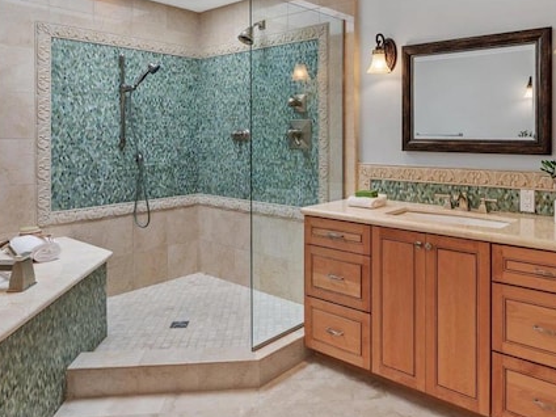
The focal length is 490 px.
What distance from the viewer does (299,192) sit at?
3.24 metres

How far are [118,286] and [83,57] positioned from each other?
1.82m

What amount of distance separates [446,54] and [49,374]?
2732 millimetres

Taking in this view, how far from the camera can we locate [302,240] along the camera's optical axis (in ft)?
10.1

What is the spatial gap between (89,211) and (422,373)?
275cm

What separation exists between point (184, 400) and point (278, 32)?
2.20 metres

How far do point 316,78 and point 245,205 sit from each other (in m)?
1.42

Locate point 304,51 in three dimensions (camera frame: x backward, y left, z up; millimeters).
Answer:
(-3181, -178, 1023)

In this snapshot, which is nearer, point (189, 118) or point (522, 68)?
point (522, 68)

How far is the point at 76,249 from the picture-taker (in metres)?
3.32

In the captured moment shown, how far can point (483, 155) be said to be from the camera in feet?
9.08

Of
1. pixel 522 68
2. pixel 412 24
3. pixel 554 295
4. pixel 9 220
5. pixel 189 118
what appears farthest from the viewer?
pixel 189 118

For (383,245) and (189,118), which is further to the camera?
(189,118)

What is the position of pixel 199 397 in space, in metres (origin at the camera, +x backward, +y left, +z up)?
(-2.72, 0.41, -1.00)

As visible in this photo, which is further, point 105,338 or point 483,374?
point 105,338

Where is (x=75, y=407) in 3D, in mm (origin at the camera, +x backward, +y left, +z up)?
(-2674, 1024, -1009)

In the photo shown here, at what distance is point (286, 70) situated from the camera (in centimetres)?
313

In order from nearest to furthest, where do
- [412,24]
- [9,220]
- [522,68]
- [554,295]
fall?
[554,295]
[522,68]
[412,24]
[9,220]

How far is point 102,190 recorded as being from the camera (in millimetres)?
4040

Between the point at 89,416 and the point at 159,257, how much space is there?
1976mm

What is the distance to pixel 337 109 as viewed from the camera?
11.1 ft

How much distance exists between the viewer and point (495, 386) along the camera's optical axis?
7.21 ft

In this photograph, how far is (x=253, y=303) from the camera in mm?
3081
